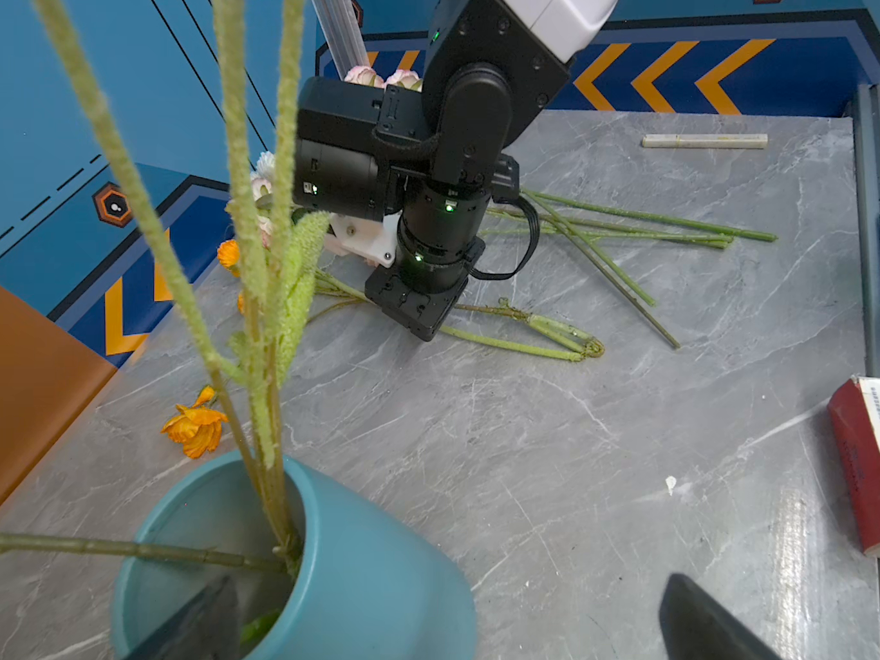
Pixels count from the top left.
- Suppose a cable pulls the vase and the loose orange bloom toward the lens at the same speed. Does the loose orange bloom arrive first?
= no
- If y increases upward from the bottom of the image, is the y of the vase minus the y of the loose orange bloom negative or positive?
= negative
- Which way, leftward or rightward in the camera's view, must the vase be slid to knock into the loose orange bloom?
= leftward
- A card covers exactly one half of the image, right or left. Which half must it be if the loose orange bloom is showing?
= right
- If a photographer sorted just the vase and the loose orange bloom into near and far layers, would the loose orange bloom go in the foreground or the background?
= the background
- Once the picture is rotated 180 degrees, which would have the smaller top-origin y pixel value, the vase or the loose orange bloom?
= the vase
